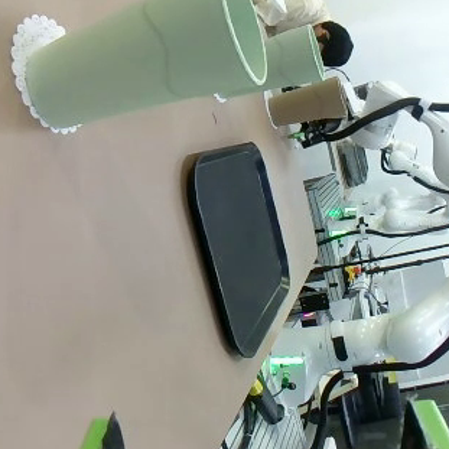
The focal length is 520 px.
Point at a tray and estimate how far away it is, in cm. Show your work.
Position in the image: (240, 247)
Edges: (217, 148), (263, 341)
Size in pixels = sqrt((263 - 217)**2 + (341 - 148)**2) = 198 px
True size ~ 28.8 cm
Distance from the camera = focal length * true size / size in pixels = 520 * 28.8 / 198 = 75.6 cm
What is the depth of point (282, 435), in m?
1.249
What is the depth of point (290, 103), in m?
1.204
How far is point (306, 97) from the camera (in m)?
1.195
